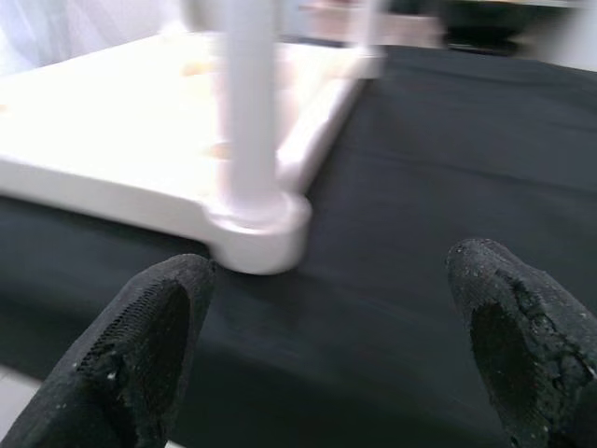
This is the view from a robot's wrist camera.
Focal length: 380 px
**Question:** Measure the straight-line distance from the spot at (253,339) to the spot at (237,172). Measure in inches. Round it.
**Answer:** 3

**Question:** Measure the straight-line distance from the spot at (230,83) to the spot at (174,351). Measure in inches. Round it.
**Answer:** 4

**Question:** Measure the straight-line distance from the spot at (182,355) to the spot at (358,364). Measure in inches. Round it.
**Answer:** 4

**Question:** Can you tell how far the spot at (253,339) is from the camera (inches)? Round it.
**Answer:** 7

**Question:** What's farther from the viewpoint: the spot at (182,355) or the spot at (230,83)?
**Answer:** spot at (230,83)

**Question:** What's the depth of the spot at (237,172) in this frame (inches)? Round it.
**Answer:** 7

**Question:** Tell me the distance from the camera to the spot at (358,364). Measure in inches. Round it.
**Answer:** 6

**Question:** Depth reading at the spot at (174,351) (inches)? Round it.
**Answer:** 3

